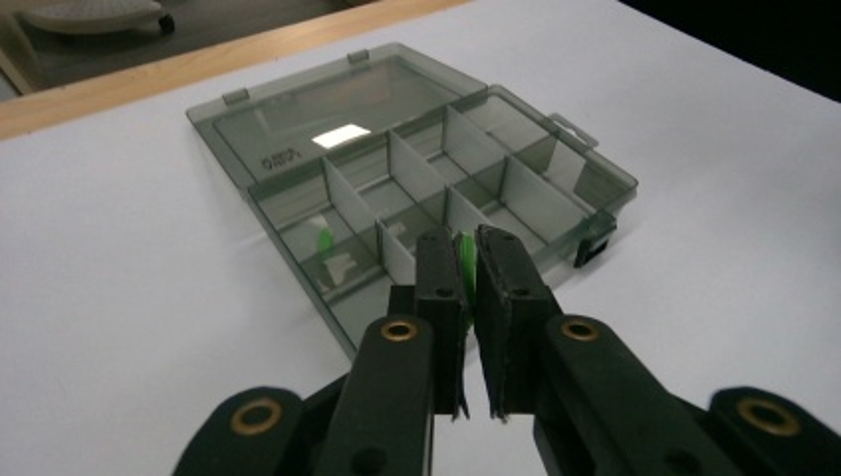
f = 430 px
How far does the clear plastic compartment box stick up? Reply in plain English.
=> It's 0.042 metres tall.
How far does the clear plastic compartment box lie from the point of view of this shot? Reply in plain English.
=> Approximately 0.278 metres.
